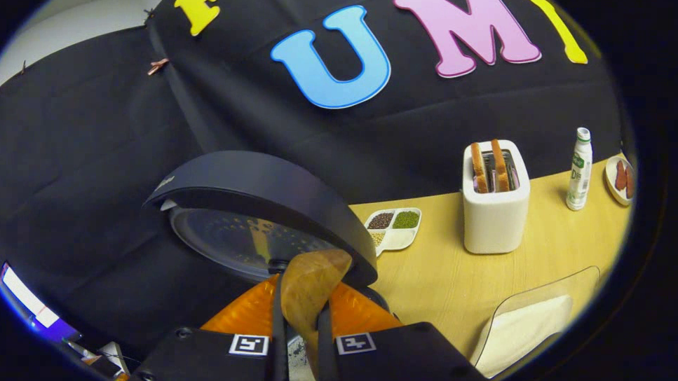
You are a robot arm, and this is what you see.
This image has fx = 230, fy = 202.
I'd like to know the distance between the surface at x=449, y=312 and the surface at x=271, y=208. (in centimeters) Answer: About 37.7 cm
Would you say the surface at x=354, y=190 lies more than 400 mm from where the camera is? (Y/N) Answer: Y
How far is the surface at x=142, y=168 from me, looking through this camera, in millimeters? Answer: About 725 mm
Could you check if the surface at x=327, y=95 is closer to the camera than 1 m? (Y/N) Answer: Y
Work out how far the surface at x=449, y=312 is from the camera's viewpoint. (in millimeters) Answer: About 305 mm
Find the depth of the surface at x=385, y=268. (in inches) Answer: About 18.4 in
